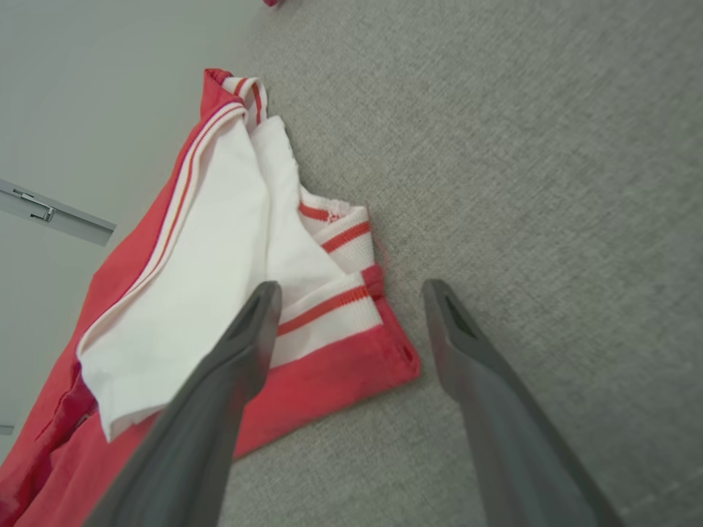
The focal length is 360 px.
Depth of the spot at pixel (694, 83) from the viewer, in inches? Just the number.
3.1
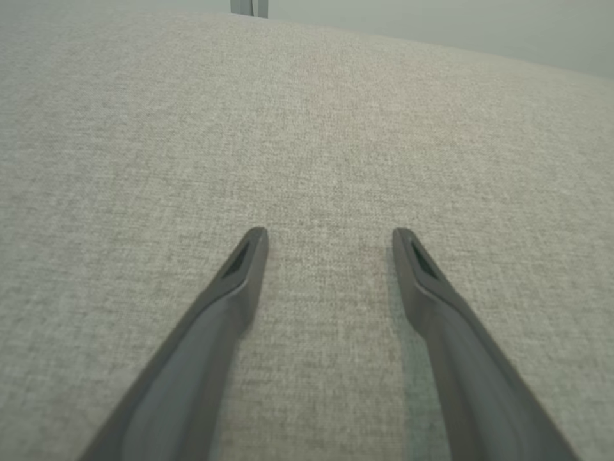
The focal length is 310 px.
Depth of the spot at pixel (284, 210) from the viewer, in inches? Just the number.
4.3
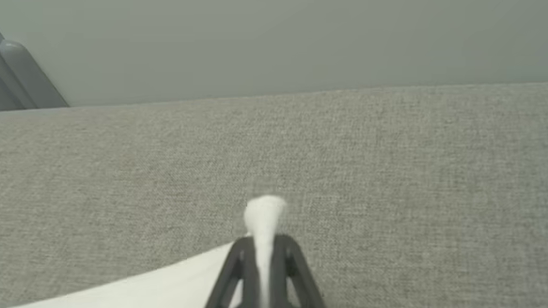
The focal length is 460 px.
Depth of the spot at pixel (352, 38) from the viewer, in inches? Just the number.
18.1
